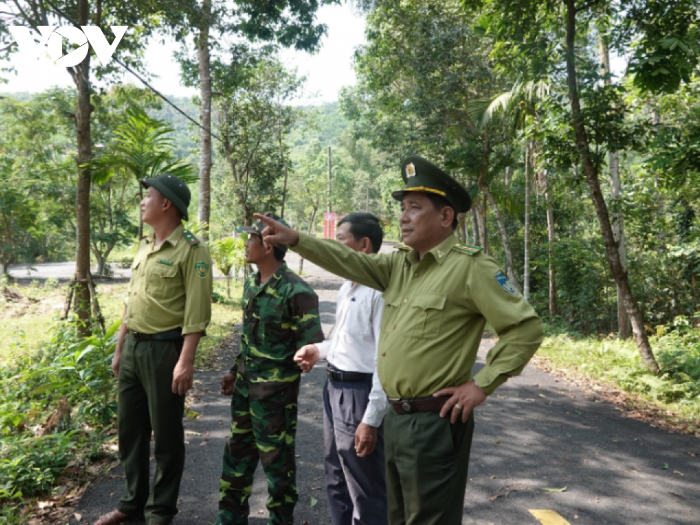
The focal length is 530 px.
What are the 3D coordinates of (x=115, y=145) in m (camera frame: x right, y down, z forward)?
(-2.75, -1.37, 6.19)

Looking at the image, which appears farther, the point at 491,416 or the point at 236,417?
the point at 491,416

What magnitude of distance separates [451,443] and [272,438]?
4.20 feet

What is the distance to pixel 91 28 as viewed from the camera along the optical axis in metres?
6.53

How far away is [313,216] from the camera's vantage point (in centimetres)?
2736

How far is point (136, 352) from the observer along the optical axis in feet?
10.6

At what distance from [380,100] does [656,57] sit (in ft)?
48.7

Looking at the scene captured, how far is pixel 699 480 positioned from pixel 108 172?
21.8ft

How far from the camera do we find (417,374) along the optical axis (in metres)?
2.16

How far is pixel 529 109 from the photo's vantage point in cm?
1020

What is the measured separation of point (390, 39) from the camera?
1467 cm

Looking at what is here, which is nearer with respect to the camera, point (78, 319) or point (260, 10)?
point (78, 319)

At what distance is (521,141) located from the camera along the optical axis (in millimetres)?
8999

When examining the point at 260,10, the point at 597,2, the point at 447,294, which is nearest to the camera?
the point at 447,294

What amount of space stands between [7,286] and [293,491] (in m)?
15.2

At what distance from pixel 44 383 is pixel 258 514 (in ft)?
7.37

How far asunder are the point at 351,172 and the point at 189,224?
43.4m

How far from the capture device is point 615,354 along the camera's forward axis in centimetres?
882

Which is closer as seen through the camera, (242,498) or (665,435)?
(242,498)

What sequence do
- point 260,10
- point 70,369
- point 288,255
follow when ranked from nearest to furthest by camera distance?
point 70,369 → point 260,10 → point 288,255

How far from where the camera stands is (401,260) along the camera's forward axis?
2485 millimetres

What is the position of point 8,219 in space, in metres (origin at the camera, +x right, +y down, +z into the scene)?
(-10.97, -1.39, 16.97)

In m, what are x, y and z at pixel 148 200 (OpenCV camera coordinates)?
(-1.24, -0.38, 3.25)
